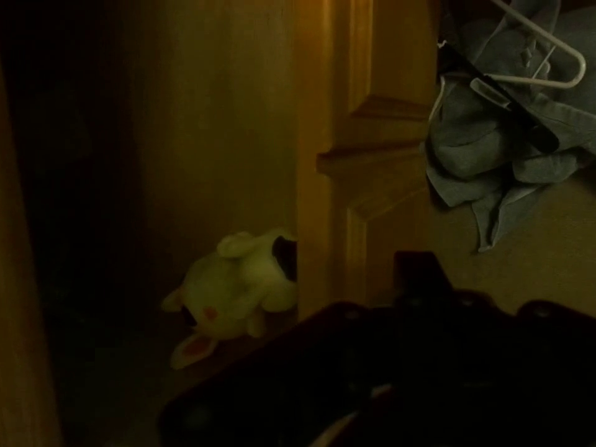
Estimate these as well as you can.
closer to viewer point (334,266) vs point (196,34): point (334,266)
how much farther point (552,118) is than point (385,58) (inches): 16.7
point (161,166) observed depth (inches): 13.7
